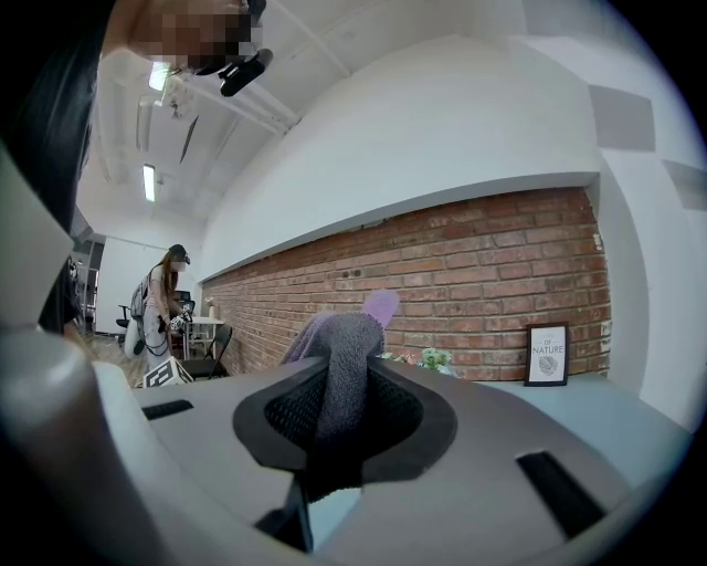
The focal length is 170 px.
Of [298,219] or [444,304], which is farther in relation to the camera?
[298,219]

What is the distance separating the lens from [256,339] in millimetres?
1340

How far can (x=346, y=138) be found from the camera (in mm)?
832

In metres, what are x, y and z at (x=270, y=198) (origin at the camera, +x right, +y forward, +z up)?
(-0.665, 1.269, 0.664)

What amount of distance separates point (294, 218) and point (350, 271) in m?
0.505

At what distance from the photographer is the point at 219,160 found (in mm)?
1918

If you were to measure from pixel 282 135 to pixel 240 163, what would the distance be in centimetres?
117.9

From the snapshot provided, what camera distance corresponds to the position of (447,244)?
0.589m

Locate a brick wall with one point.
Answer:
(465, 276)

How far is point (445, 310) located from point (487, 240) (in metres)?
0.305

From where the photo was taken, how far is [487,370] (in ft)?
1.434

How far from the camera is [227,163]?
6.541 feet

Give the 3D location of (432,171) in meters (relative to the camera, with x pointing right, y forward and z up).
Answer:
(0.314, 0.524, 0.390)

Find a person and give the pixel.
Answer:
(166,297)

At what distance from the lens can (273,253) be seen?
1256 millimetres

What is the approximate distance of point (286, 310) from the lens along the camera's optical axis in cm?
111.5

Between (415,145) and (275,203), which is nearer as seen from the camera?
(415,145)

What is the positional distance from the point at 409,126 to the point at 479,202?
47.9 cm

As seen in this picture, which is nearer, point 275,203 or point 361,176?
point 361,176

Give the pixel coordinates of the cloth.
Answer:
(351, 331)
